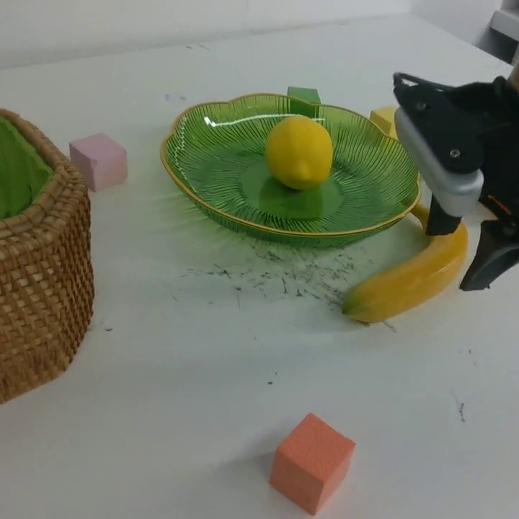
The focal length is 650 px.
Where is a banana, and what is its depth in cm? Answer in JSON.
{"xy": [397, 289], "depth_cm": 51.1}
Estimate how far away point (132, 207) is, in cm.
59.5
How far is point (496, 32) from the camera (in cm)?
137.2
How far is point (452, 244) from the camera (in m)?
0.550
